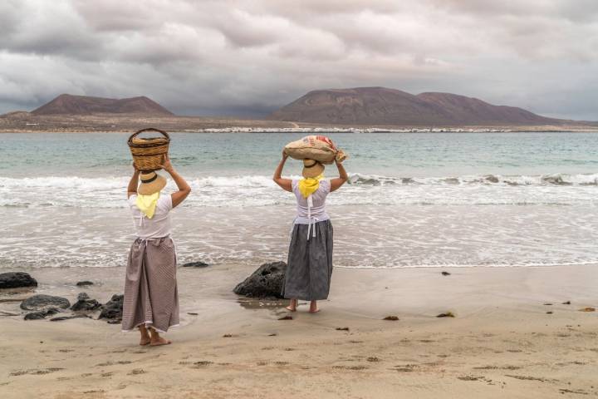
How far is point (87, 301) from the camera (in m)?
6.01
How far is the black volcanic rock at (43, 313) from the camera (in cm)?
568.8
